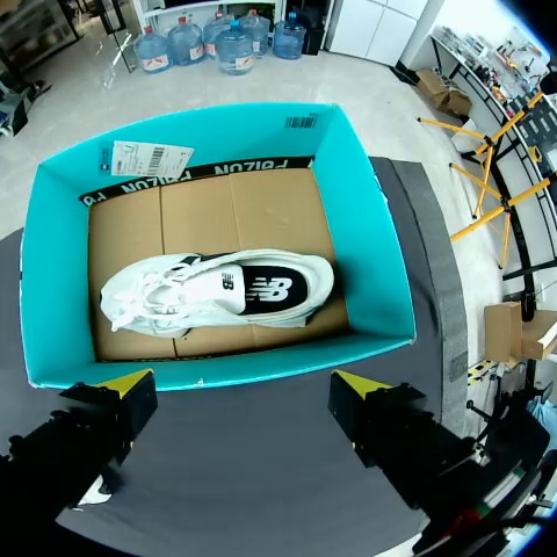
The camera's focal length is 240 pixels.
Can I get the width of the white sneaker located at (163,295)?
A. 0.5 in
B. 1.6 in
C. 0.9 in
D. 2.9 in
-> D
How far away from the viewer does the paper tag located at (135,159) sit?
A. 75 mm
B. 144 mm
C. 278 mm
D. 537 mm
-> C
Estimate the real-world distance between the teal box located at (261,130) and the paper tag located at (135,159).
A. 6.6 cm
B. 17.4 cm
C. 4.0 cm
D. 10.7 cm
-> B
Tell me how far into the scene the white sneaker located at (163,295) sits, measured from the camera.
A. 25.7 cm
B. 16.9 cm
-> A
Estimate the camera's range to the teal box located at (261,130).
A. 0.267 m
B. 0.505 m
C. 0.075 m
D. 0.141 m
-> A
